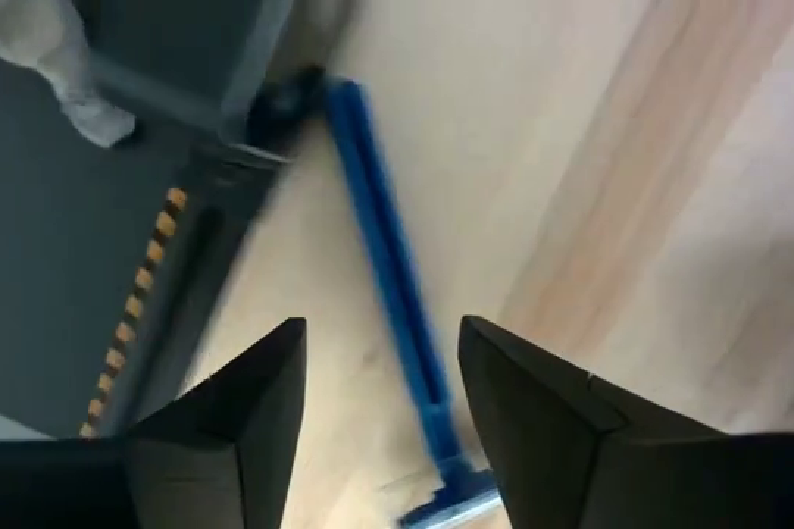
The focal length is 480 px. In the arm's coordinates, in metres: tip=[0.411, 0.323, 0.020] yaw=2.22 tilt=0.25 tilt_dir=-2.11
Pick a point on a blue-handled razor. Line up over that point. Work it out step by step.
Blue-handled razor: at (394, 316)
Spot straight below the gripper: (396, 332)
Error right in the picture ~ -0.001 m
Error up in the picture ~ 0.004 m
Picture right, in the arm's axes = (cos(yaw), sin(yaw)) = (cos(2.22), sin(2.22)) = (-0.605, 0.797)
Picture up, in the arm's axes = (-sin(yaw), cos(yaw)) = (-0.797, -0.605)
Move = error right * picture right + error up * picture up = -0.001 * (-0.605, 0.797) + 0.004 * (-0.797, -0.605) = (-0.003, -0.003) m
Goal = tip + move = (0.411, 0.323) + (-0.003, -0.003) = (0.408, 0.320) m
Distance to move = sqrt((-0.003)**2 + (-0.003)**2) = 0.004 m
Already lined up (within 0.02 m)? 0.004 < 0.02, so yes
